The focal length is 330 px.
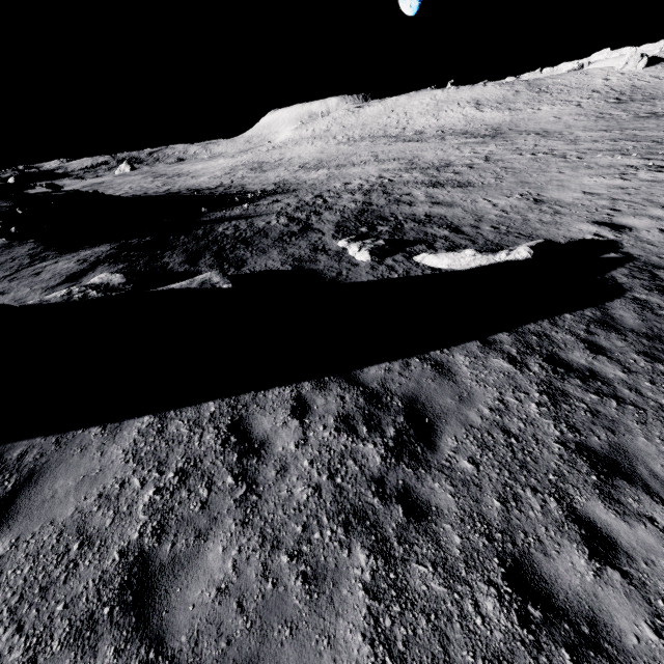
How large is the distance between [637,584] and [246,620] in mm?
3913

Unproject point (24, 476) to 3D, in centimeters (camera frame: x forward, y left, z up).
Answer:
(481, 446, -210)

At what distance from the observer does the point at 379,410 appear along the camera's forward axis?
549cm

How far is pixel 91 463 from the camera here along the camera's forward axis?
493 cm

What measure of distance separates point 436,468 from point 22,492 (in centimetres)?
572

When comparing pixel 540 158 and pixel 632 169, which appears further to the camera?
pixel 540 158

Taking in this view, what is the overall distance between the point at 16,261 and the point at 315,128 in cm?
7570

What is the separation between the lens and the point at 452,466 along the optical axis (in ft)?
14.9

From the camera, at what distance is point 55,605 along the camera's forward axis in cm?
347

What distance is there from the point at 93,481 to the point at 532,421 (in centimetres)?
648

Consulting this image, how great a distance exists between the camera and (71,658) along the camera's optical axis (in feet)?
10.2

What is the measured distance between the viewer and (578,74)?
184 feet

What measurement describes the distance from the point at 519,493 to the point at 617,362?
378cm

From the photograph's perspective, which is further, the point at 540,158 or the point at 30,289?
the point at 540,158

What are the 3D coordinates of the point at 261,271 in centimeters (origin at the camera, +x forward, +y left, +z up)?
(1132, 239, 207)

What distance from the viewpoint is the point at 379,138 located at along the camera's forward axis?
2032 inches

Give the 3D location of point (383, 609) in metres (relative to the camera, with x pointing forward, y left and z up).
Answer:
(3.28, -0.51, -2.74)

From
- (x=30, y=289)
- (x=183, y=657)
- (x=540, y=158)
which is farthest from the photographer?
(x=540, y=158)

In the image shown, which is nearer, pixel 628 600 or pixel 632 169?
pixel 628 600

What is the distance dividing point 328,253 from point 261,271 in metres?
2.64

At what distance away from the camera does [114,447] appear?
16.9 feet

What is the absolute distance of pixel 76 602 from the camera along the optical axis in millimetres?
3484

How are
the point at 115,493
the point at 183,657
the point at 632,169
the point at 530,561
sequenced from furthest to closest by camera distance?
1. the point at 632,169
2. the point at 115,493
3. the point at 530,561
4. the point at 183,657
